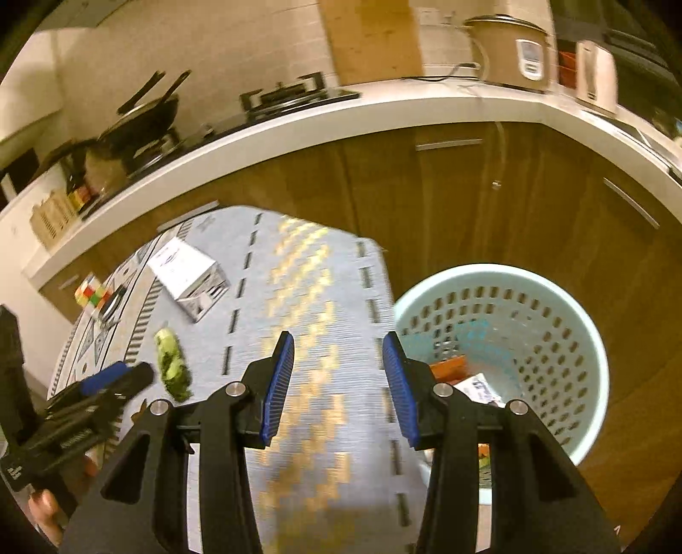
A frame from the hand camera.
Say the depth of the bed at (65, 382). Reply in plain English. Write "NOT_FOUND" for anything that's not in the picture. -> NOT_FOUND
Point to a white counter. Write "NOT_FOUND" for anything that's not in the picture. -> (341, 115)
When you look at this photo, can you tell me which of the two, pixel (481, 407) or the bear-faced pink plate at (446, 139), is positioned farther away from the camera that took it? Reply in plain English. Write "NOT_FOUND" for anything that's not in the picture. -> NOT_FOUND
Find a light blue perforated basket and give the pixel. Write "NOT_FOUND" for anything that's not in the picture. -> (550, 341)
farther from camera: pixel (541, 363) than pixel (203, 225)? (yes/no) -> No
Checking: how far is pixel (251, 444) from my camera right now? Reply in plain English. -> The depth is 2.5 inches.
